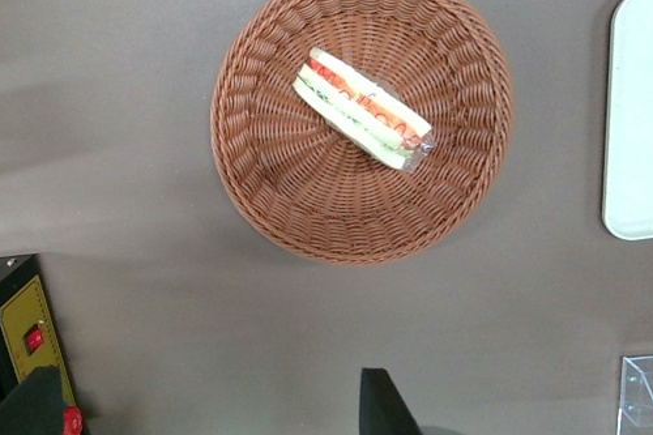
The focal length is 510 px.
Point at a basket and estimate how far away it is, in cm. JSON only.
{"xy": [263, 167], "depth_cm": 55.8}
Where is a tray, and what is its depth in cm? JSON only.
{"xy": [641, 114], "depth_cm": 52.7}
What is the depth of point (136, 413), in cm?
69.0
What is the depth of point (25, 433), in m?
0.124
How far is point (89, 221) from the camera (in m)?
0.608
